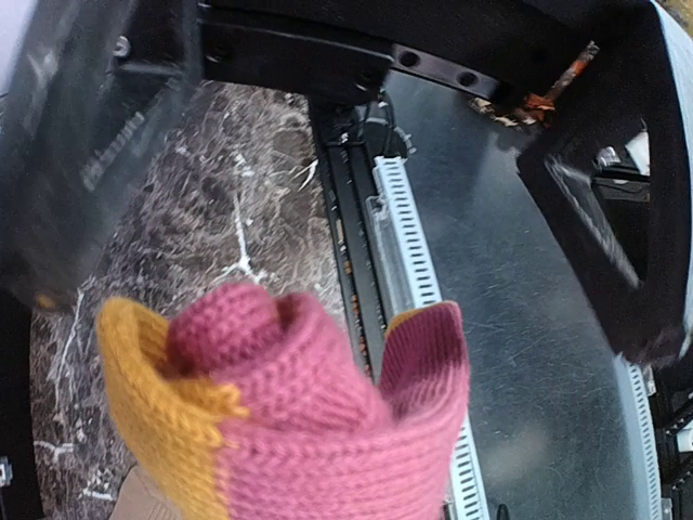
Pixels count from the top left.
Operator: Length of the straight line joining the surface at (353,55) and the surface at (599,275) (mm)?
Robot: A straight line from the surface at (353,55) to the surface at (599,275) would be 78 millimeters long.
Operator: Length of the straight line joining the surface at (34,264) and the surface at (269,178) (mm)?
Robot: A straight line from the surface at (34,264) to the surface at (269,178) would be 479 millimeters long.
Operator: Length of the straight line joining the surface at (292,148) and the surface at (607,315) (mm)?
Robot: A straight line from the surface at (292,148) to the surface at (607,315) would be 509 millimeters long.
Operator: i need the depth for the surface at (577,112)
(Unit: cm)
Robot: The depth of the surface at (577,112) is 7.8 centimeters.
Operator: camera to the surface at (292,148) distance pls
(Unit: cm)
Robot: The surface at (292,148) has a depth from the camera of 52.5 centimeters.
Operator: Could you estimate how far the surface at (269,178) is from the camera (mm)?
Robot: Looking through the camera, the surface at (269,178) is about 498 millimeters away.
